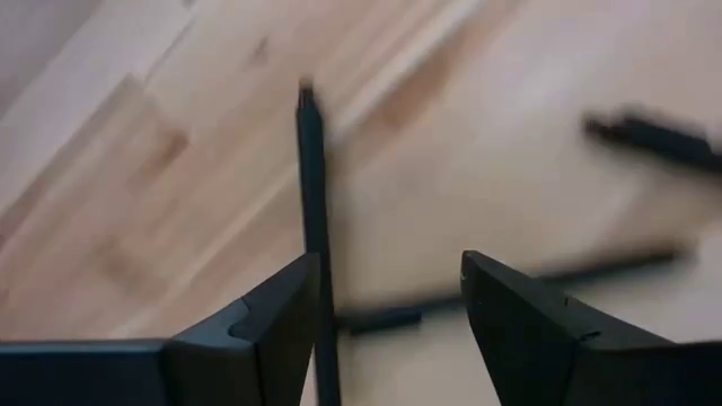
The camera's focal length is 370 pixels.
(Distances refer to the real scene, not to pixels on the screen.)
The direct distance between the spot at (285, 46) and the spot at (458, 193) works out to 9.5 centimeters.
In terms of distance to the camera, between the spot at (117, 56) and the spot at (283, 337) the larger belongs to the spot at (117, 56).
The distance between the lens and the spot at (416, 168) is 15.0 centimeters.
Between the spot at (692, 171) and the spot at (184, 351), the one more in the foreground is the spot at (184, 351).
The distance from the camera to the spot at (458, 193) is 14.8 centimeters.
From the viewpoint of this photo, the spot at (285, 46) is 15.5 centimeters away.
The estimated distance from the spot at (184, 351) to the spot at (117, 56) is 17.6 centimeters.
